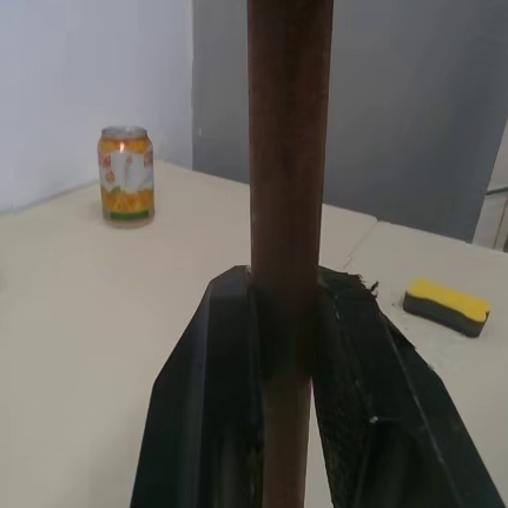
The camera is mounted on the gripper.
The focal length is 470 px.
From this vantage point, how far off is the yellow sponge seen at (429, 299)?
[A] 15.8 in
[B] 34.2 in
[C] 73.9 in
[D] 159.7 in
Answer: [A] 15.8 in
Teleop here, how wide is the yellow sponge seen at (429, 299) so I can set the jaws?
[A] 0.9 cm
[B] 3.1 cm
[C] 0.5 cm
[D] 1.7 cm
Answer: [B] 3.1 cm
